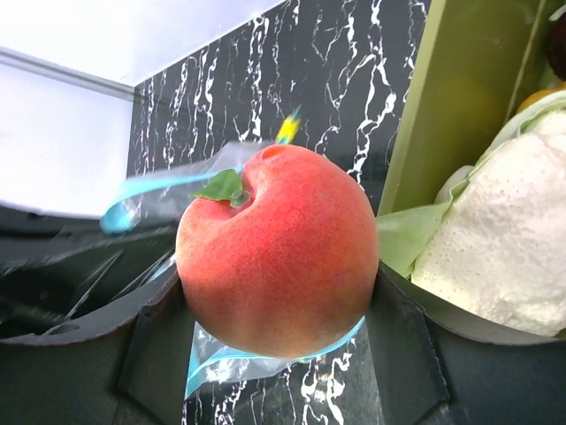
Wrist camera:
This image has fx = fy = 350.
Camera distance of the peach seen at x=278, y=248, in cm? 9.5cm or so.
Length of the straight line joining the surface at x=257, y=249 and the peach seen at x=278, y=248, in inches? It's about 0.2in.
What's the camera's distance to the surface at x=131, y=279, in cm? That's 20.4cm.
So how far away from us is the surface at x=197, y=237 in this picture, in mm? Maybe 104mm.
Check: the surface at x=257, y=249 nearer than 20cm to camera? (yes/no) yes
